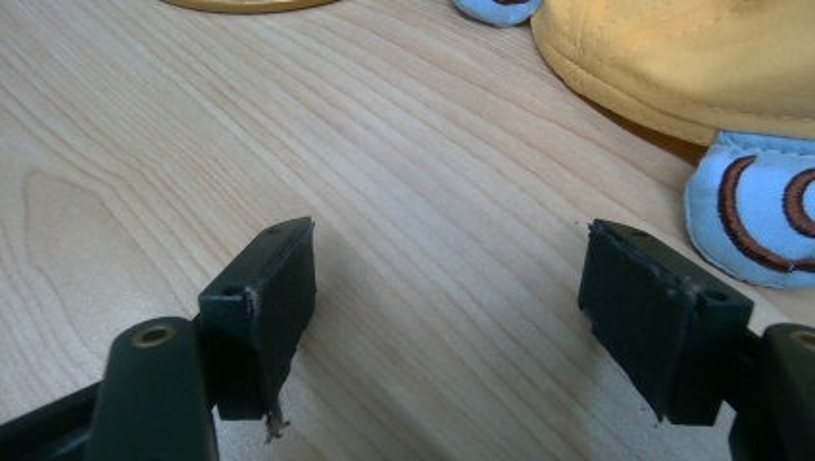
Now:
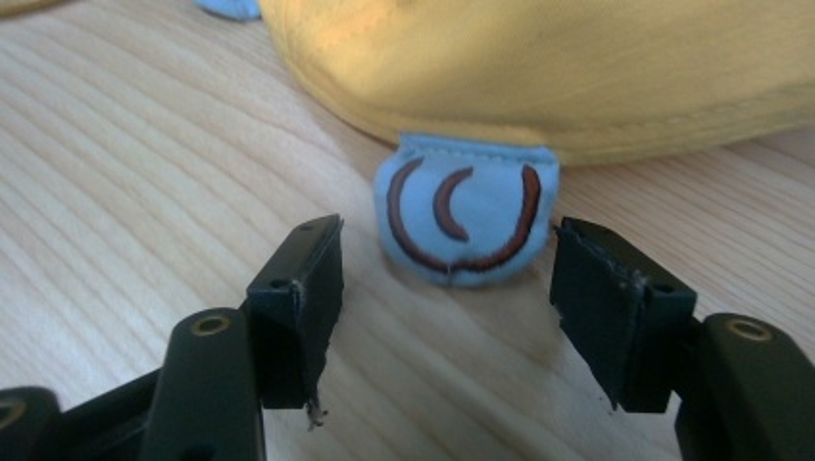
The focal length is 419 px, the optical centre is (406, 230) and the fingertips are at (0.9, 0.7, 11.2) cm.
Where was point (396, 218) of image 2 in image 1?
[732, 212]
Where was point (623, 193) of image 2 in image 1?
out of view
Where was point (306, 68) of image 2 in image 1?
[601, 68]
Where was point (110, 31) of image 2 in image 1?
[378, 27]
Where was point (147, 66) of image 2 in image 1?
[417, 58]
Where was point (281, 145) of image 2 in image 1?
[559, 138]
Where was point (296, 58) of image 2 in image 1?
[590, 59]
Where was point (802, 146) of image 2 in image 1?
out of view
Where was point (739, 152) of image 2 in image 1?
out of view
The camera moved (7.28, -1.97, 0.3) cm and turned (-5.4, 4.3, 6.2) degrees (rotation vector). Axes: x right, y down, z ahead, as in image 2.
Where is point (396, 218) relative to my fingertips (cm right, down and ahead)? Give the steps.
Match in image 1: (732, 212)
Lens distortion: small
Without the rotation = (732, 212) rotated by (5.4, -4.3, -6.2) degrees = (682, 142)
Disparity in x = 682 - 396 = 286 px
Pixels from centre = 682 - 406 = 276 px
Depth = (focal length * move right - pixels from centre * move ahead) / disparity = (419 * 7.28 - 276 * 0.3) / 286 = (3050.32 - 82.8) / 286 = 2967.52 / 286 = 10.4 cm
Right of the camera = (x - centre x) * depth / focal length = (396 - 406) * 10.4 / 419 = -0.2 cm
Down from the camera = (y - centre y) * depth / focal length = (218 - 230) * 10.4 / 419 = -0.3 cm
From the fingertips = (right, down, depth) - fingertips = (-0.2, -0.3, 10.4) - (0.9, 0.7, 11.2) = (-1.1, -1.0, -0.8) cm
Between the fingers? maybe
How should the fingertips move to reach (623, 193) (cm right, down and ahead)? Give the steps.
Match in image 1: out of view, so can't triangulate
Estimated depth: about 12.4 cm
Right of the camera = (x - centre x) * depth / focal length = (623 - 406) * 12.4 / 419 = 6.4 cm
Down from the camera = (y - centre y) * depth / focal length = (193 - 230) * 12.4 / 419 = -1.1 cm
From the fingertips = (right, down, depth) - fingertips = (6.4, -1.1, 12.4) - (0.9, 0.7, 11.2) = (5.5, -1.8, 1.2) cm
Between the fingers? no
